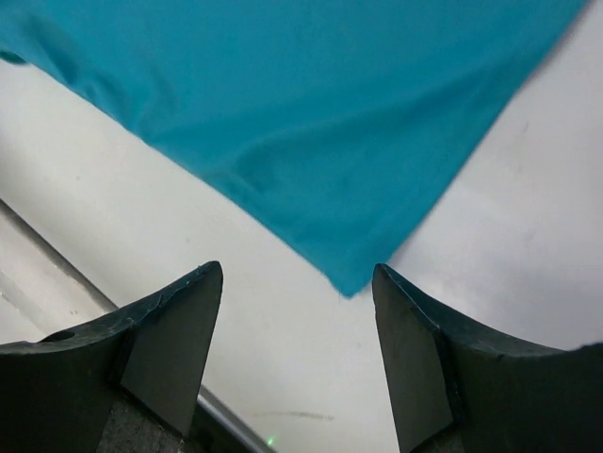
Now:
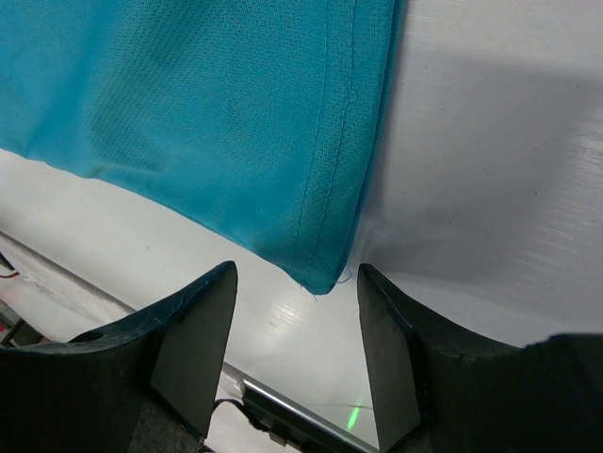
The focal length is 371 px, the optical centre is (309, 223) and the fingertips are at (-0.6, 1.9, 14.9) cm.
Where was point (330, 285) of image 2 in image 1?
[358, 290]
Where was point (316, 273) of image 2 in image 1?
[354, 280]
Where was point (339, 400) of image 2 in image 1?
[283, 408]
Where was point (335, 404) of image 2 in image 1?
[277, 412]
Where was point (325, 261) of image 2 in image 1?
[366, 271]
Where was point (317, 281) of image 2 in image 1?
[352, 286]
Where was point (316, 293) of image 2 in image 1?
[347, 296]
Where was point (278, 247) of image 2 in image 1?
[339, 260]
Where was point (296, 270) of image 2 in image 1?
[340, 276]
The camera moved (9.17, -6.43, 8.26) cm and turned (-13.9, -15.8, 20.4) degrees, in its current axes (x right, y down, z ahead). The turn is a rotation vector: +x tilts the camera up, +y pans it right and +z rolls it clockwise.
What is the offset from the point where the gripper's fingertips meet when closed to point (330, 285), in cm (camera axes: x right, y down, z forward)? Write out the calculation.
Match in image 1: (358, 290)
Lens distortion: small
Without the rotation = (358, 290) rotated by (13.9, 15.8, -20.4) degrees = (472, 160)
Shift in x = 472 − 330 = 142 px
Pixels from centre = 472 − 309 = 163 px
Depth = (focal length × move right − pixels from centre × move ahead) ÷ shift = (371 × 9.17 − 163 × 8.26) ÷ 142 = (3402.07 − 1346.38) ÷ 142 = 2055.69 ÷ 142 = 14.5 cm
Right of the camera = (x − centre x) × depth ÷ focal length = (330 − 309) × 14.5 ÷ 371 = 0.8 cm
Down from the camera = (y − centre y) × depth ÷ focal length = (285 − 223) × 14.5 ÷ 371 = 2.4 cm
Offset = (right, down, depth) − fingertips = (0.8, 2.4, 14.5) − (-0.6, 1.9, 14.9) = (1.4, 0.5, -0.4) cm
Is that point where the fingertips would close? yes
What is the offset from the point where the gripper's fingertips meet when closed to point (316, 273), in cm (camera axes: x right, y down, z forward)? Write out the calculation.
Match in image 1: (354, 280)
Lens distortion: small
Without the rotation = (354, 280) rotated by (13.9, 15.8, -20.4) degrees = (465, 152)
Shift in x = 465 − 316 = 149 px
Pixels from centre = 465 − 309 = 156 px
Depth = (focal length × move right − pixels from centre × move ahead) ÷ shift = (371 × 9.17 − 156 × 8.26) ÷ 149 = (3402.07 − 1288.56) ÷ 149 = 2113.51 ÷ 149 = 14.2 cm
Right of the camera = (x − centre x) × depth ÷ focal length = (316 − 309) × 14.2 ÷ 371 = 0.3 cm
Down from the camera = (y − centre y) × depth ÷ focal length = (273 − 223) × 14.2 ÷ 371 = 1.9 cm
Offset = (right, down, depth) − fingertips = (0.3, 1.9, 14.2) − (-0.6, 1.9, 14.9) = (0.9, 0.0, -0.7) cm
Is that point where the fingertips would close? yes
